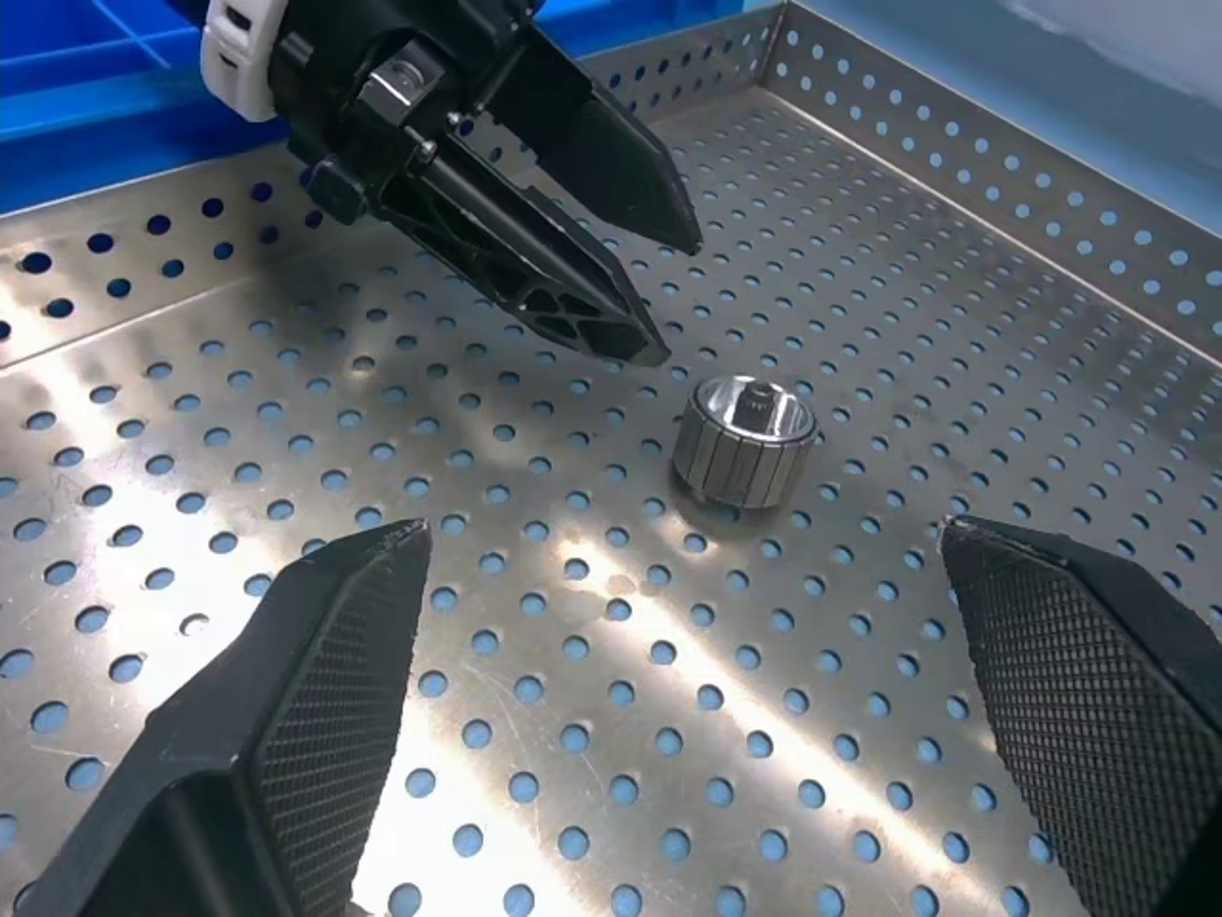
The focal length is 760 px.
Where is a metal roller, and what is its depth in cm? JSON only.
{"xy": [749, 430], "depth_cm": 21.5}
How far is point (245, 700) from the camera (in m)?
0.061
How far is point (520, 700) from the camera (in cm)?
18.2
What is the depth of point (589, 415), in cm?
24.2
